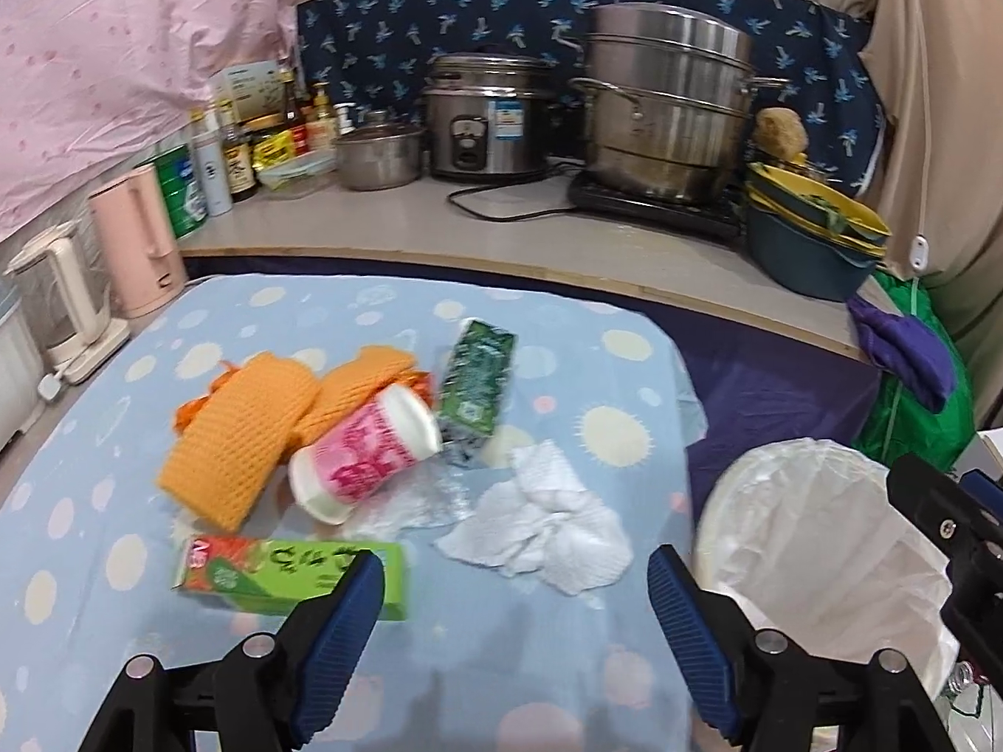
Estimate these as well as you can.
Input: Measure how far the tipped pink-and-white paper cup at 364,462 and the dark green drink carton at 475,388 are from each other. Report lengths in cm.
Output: ~10.3 centimetres
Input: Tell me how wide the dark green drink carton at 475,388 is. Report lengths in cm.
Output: ~4.8 centimetres
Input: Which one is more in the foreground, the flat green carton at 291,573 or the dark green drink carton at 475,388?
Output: the flat green carton
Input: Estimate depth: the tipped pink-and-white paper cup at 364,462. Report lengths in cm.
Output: ~25.5 centimetres
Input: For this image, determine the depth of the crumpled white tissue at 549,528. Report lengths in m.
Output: ~0.281 metres
